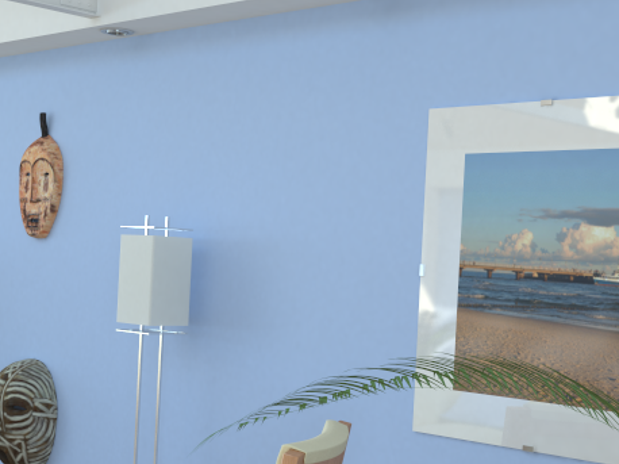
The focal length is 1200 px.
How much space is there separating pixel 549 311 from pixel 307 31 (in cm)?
126

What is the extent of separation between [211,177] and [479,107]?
3.65 ft

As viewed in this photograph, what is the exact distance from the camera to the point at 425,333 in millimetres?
3488

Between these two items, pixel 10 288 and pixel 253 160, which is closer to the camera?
pixel 253 160

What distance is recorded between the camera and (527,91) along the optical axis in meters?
3.31

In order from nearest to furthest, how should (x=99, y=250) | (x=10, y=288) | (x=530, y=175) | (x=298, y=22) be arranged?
(x=530, y=175) → (x=298, y=22) → (x=99, y=250) → (x=10, y=288)

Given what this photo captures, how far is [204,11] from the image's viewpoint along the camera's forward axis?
3989mm

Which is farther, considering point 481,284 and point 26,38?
point 26,38

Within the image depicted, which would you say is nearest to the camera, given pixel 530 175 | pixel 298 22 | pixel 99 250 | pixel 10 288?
pixel 530 175

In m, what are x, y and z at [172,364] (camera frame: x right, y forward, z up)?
(-0.49, 4.23, -0.47)

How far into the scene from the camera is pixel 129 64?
4.49 m

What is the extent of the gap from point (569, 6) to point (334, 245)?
1018mm

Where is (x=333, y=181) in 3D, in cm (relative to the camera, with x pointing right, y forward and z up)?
(7, 377, 16)

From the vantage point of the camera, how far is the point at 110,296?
14.8 feet

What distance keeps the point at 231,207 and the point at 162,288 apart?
14.3 inches

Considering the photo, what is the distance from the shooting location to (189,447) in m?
4.15

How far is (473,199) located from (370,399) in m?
0.69

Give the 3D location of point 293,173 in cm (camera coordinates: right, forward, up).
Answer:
(-5, 389, 19)

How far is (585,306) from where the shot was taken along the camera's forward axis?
3.15 m

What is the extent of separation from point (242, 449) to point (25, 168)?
162 centimetres

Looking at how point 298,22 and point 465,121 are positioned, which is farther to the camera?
point 298,22

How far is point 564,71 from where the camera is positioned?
10.6 ft

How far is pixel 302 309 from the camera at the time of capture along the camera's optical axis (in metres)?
3.83
